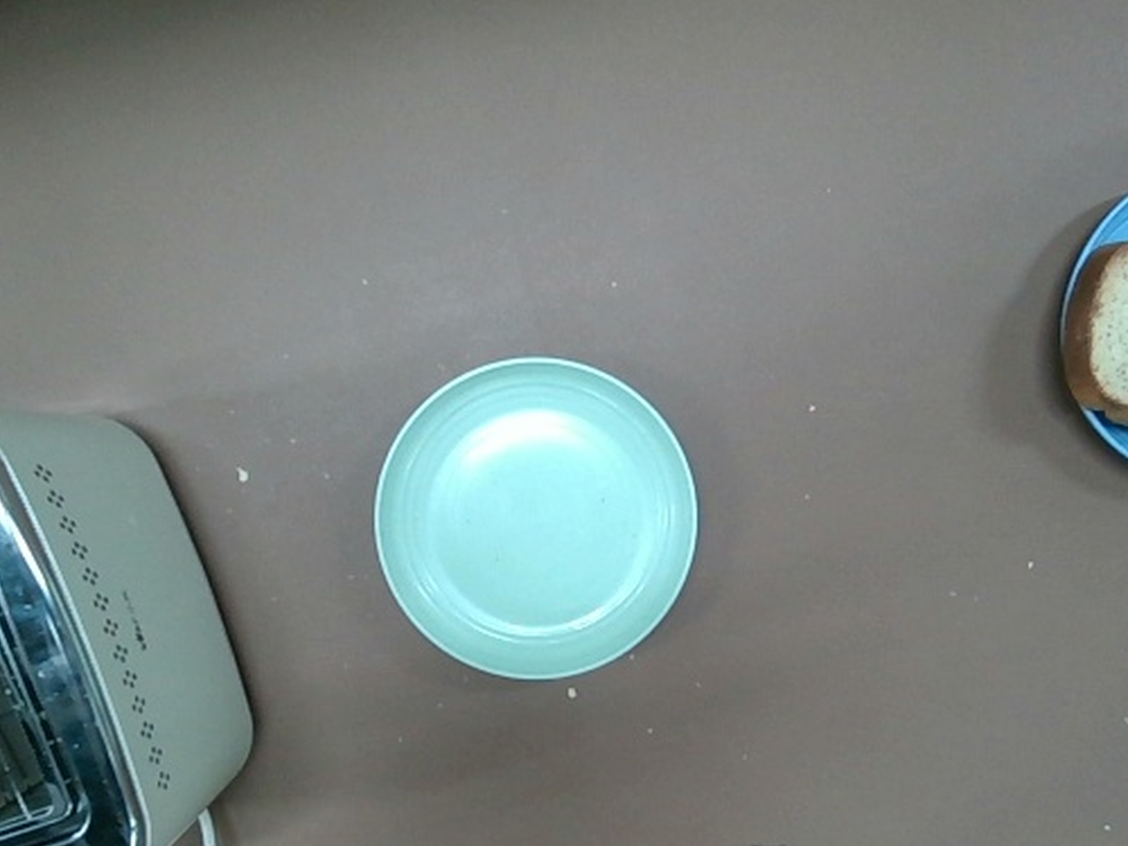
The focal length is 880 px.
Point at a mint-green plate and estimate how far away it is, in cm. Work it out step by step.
Location: (533, 492)
Edges: (375, 518), (695, 518)
Size in the image = 695 − 375 = 320 px
True size ≈ 19.8 cm
Distance from the camera = focal length × true size ÷ size in the image = 880 × 19.8 ÷ 320 = 54.5 cm
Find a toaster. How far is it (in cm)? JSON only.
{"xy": [12, 560], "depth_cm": 37.9}
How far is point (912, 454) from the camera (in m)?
0.565
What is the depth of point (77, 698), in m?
0.388
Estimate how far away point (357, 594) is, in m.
0.567
